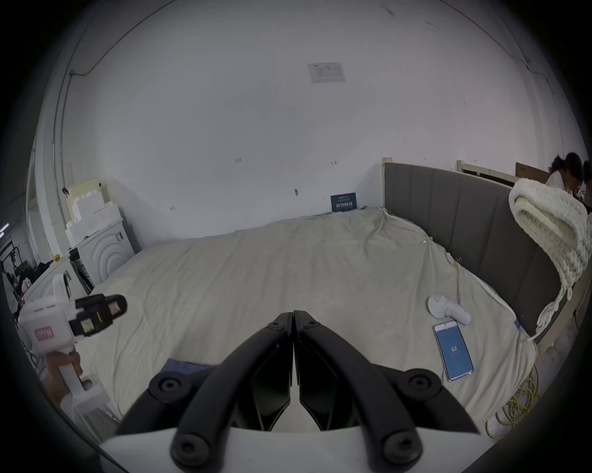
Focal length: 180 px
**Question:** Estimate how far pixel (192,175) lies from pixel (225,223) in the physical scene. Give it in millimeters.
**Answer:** around 440 mm

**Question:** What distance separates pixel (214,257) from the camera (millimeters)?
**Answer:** around 842 mm

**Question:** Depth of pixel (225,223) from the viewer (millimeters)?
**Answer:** around 1223 mm

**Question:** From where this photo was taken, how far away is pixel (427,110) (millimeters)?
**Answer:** around 848 mm

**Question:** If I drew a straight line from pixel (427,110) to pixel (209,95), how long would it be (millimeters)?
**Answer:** around 1587 mm

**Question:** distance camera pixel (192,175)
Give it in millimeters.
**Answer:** around 1071 mm

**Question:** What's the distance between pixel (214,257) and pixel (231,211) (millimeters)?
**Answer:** around 452 mm

